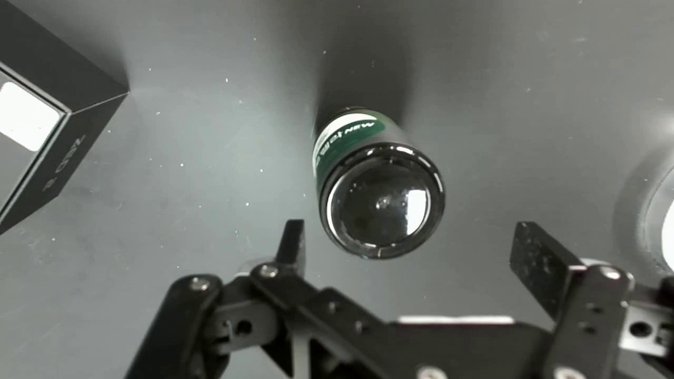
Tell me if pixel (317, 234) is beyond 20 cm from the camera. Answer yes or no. yes
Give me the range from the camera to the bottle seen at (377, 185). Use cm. 17.7 cm
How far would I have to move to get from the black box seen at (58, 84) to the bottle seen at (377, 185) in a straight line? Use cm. 18.0 cm
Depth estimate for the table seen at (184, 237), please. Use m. 0.315 m
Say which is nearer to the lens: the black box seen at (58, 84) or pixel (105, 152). the black box seen at (58, 84)
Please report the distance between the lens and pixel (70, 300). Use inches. 12.9 in
